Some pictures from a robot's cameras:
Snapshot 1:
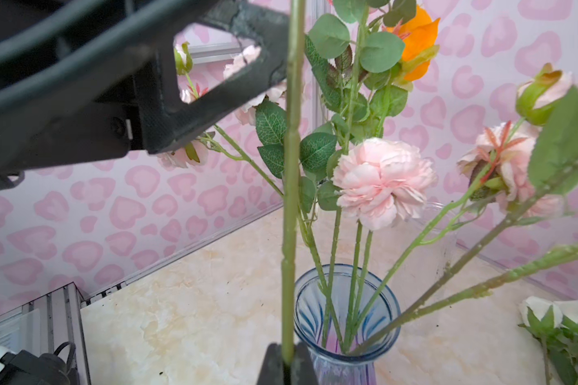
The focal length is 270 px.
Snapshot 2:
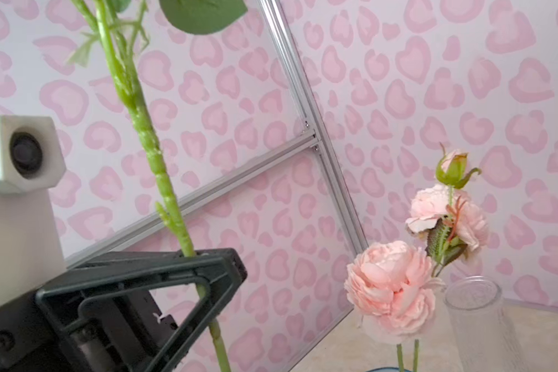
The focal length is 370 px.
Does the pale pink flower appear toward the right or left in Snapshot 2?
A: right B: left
A
